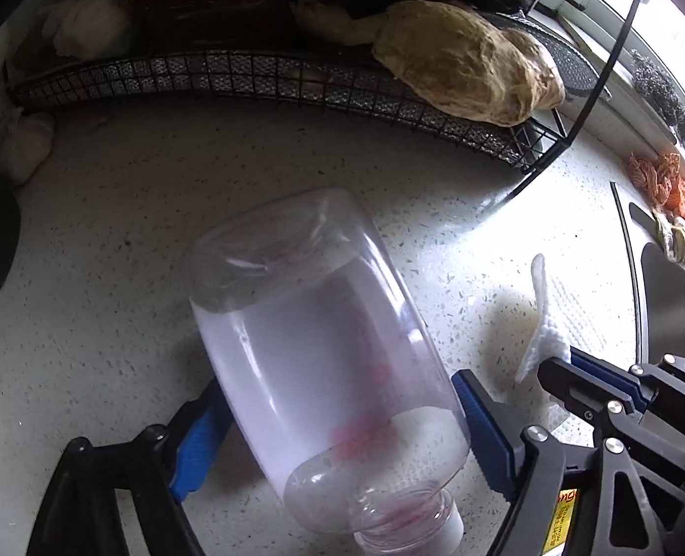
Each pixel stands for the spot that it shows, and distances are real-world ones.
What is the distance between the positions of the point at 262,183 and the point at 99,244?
0.095 meters

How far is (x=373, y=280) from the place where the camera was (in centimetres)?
9.0

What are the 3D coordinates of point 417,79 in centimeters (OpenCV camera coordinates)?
(2.4, -6.3, 7.9)

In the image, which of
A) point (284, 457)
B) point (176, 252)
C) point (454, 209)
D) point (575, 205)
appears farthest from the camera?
point (575, 205)

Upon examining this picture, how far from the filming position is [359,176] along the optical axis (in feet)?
0.492

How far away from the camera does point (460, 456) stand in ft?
0.257

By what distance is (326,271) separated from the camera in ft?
0.289

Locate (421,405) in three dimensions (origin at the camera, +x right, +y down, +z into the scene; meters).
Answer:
(0.024, 0.038, 0.083)

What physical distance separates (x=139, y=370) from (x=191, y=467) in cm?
6.6

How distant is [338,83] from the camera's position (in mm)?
124

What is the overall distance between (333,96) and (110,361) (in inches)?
6.61

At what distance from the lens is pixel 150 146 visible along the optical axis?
0.139m

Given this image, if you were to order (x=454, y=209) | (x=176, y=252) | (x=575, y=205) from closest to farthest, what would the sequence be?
(x=176, y=252) → (x=454, y=209) → (x=575, y=205)

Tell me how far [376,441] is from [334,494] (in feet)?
0.071

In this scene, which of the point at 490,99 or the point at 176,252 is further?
the point at 176,252

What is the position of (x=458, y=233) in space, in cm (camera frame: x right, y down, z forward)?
(6.1, -2.3, 14.9)

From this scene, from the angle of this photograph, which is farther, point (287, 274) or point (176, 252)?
point (176, 252)

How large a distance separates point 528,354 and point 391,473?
86 mm

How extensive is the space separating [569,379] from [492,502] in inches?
3.06

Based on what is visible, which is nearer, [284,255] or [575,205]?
[284,255]

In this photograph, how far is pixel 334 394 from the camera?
0.263 ft

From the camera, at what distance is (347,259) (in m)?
0.090

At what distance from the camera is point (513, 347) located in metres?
0.137
